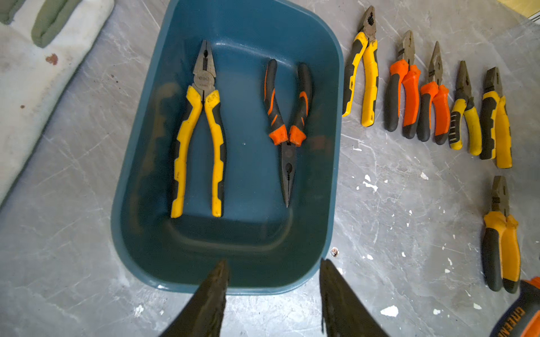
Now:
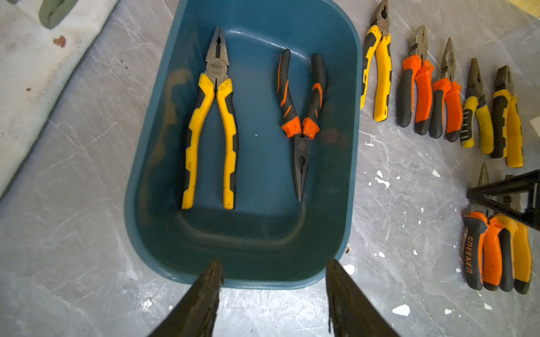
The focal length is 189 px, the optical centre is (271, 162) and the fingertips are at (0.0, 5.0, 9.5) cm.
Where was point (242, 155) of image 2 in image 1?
[230, 163]
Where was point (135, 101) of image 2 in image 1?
[126, 114]
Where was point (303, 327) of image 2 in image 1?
[292, 329]
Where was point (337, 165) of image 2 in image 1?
[323, 171]
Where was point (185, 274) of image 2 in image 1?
[170, 283]
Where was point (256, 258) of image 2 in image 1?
[243, 264]
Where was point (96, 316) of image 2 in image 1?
[90, 322]
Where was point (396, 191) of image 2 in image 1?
[384, 194]
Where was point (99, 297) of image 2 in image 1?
[93, 304]
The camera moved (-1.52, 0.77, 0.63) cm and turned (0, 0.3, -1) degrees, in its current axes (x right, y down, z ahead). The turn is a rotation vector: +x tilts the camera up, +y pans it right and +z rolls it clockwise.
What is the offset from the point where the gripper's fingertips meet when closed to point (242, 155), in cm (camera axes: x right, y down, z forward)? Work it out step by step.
Same point in image 1: (230, 163)
Lens distortion: small
Corrected for the turn = (230, 163) rotated by (0, -0.3, 1) degrees = (229, 162)
Shift in x = 229 − 242 = -13 px
Pixels from centre = 229 − 271 = -42 px
Depth = (focal length × move right − pixels from centre × move ahead) ÷ shift = (189 × (-1.52) − (-42) × 0.63) ÷ (-13) = (-287.28 − (-26.46)) ÷ (-13) = -260.82 ÷ (-13) = 20.1 cm
Right of the camera = (x − centre x) × depth ÷ focal length = (242 − 271) × 20.1 ÷ 189 = -3.1 cm
Down from the camera = (y − centre y) × depth ÷ focal length = (155 − 162) × 20.1 ÷ 189 = -0.7 cm
From the fingertips = (right, down, depth) − fingertips = (-3.1, -0.7, 20.1) − (0.0, 5.0, 9.5) = (-3.1, -5.7, 10.6) cm
Between the fingers? no
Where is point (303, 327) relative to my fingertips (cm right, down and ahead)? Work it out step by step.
Same point in image 1: (292, 329)
Lens distortion: small
Corrected for the turn = (292, 329) rotated by (0, -0.3, 1) degrees = (288, 329)
Shift in x = 288 − 303 = -15 px
Pixels from centre = 288 − 271 = 17 px
Depth = (focal length × move right − pixels from centre × move ahead) ÷ shift = (189 × (-1.52) − 17 × 0.63) ÷ (-15) = (-287.28 − 10.71) ÷ (-15) = -297.99 ÷ (-15) = 19.9 cm
Right of the camera ≈ 3.3 cm
Down from the camera ≈ 16.3 cm
From the fingertips = (right, down, depth) − fingertips = (3.3, 16.3, 19.9) − (0.0, 5.0, 9.5) = (3.3, 11.3, 10.4) cm
Between the fingers? no
